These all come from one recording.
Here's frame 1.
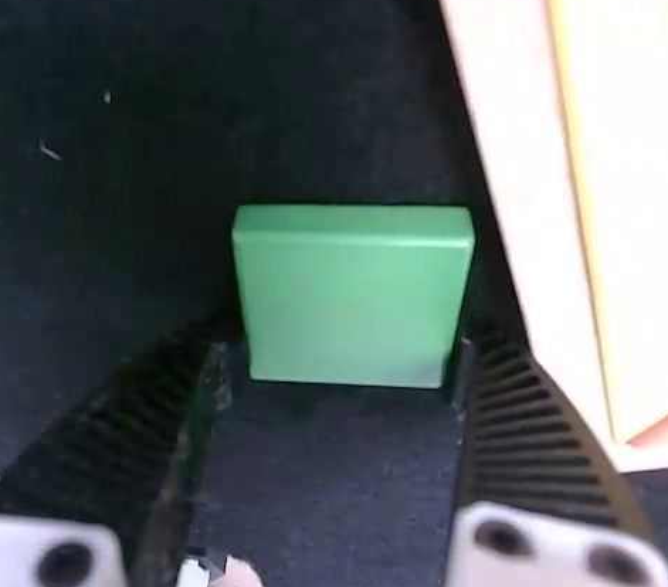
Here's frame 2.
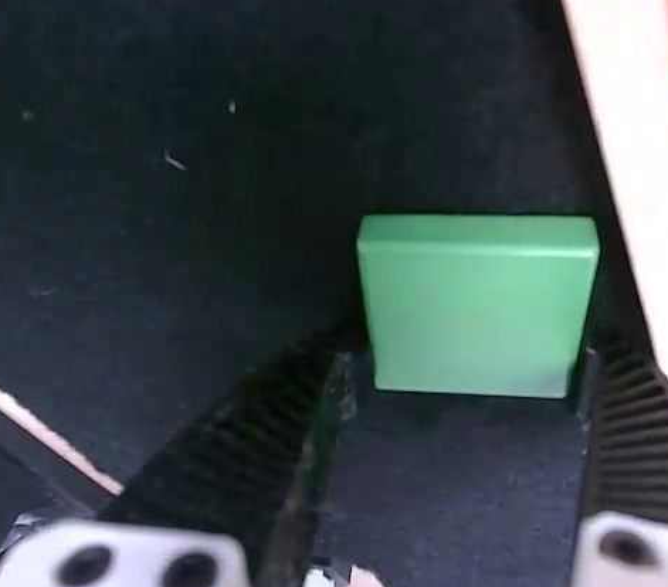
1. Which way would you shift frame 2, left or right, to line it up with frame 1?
Left.
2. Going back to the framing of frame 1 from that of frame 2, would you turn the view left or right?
Right.
